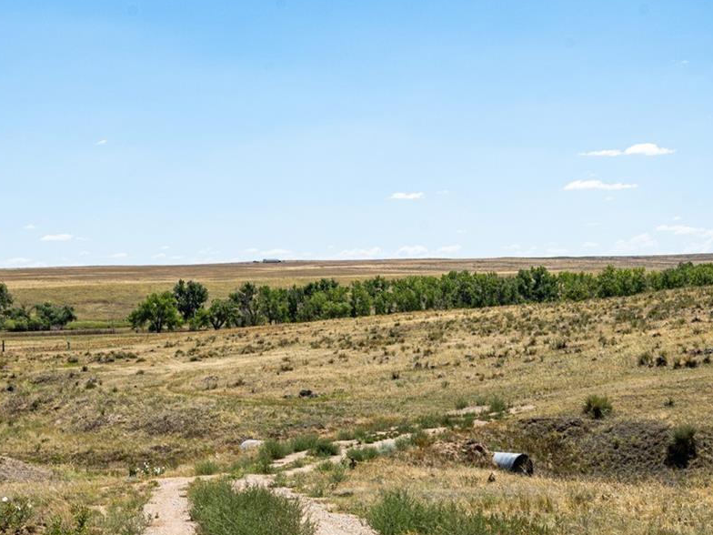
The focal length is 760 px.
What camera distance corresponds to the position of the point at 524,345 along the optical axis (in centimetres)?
5688

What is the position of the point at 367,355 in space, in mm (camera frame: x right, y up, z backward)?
(576, -6976, -61539)

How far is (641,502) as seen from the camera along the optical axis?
1901 cm

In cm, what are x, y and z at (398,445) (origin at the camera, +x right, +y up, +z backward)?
(142, -675, -2983)

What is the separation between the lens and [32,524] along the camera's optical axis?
57.7 ft

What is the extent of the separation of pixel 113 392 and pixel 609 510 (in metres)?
39.7

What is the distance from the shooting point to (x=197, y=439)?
38.7m

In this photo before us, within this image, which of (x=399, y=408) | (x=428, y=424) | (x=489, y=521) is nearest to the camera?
(x=489, y=521)

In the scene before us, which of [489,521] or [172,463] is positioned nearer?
[489,521]

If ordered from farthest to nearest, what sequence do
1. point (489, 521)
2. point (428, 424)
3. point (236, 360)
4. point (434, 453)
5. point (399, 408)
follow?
point (236, 360) → point (399, 408) → point (428, 424) → point (434, 453) → point (489, 521)

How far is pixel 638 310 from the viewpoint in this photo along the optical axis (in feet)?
213

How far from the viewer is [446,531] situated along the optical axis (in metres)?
15.8

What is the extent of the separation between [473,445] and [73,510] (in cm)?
1514

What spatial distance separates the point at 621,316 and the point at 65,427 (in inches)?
1652

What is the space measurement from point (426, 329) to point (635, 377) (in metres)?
32.7

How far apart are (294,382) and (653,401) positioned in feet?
86.3

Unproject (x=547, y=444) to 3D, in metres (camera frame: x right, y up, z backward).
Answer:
(6.71, -6.44, -29.62)

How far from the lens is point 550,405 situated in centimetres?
3533

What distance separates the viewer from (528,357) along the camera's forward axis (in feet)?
171

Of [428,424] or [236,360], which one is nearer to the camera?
[428,424]

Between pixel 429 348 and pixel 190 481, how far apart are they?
3668cm

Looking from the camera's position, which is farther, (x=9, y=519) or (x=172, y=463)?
(x=172, y=463)

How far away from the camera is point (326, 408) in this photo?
43032 mm
